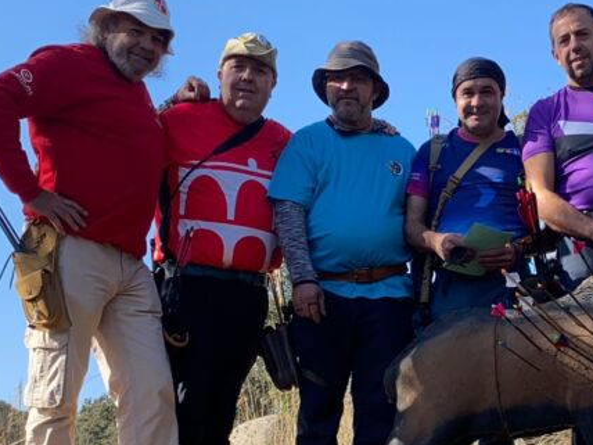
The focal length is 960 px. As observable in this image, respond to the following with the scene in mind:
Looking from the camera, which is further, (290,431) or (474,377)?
(290,431)

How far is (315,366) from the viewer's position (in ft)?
16.7

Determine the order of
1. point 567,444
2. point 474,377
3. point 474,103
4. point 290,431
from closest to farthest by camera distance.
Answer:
point 474,377
point 474,103
point 567,444
point 290,431

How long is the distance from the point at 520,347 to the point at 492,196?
104 cm

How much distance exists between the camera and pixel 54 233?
187 inches

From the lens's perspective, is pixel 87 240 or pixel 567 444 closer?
pixel 87 240

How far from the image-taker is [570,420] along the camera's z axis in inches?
164

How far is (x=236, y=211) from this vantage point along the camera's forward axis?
527 cm

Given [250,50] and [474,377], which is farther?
[250,50]

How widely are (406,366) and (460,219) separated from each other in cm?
93

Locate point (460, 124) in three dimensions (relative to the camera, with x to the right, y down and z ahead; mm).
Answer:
(917, -551, 5321)

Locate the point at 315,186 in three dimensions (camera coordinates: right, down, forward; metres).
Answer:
(0.10, -0.20, 5.28)

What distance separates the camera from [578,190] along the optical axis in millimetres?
4695

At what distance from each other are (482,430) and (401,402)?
1.34 feet

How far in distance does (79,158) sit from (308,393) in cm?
169

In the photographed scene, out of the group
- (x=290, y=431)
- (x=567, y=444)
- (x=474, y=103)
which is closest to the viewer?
(x=474, y=103)

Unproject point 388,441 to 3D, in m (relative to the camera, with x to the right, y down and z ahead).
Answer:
(0.43, 1.03, 4.47)

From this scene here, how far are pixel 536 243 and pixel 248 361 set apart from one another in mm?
1770

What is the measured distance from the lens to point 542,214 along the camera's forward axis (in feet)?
15.3

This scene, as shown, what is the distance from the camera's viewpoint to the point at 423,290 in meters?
5.18

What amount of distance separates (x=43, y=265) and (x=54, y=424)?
764 mm

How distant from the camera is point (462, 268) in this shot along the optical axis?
490cm

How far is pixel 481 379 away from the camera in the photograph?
168 inches
